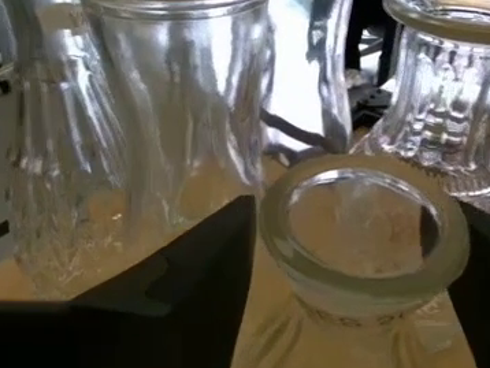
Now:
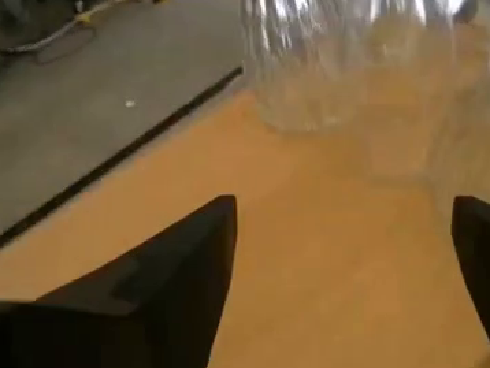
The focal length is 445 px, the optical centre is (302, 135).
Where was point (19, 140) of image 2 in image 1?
out of view
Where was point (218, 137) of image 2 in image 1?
out of view
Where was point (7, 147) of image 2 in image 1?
out of view
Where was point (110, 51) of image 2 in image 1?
out of view
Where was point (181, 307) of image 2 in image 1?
on the gripper
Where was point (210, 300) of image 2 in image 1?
on the gripper
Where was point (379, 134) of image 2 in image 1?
hidden
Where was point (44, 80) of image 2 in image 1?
out of view
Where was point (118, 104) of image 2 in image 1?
out of view
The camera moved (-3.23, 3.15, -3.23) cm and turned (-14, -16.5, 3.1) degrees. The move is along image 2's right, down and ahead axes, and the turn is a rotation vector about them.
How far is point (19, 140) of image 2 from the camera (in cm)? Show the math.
Same point in image 1: out of view, so can't triangulate
Depth by eye ≈ 186.6 cm
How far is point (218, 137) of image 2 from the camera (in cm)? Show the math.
Same point in image 1: out of view, so can't triangulate
Depth by eye ≈ 25.5 cm
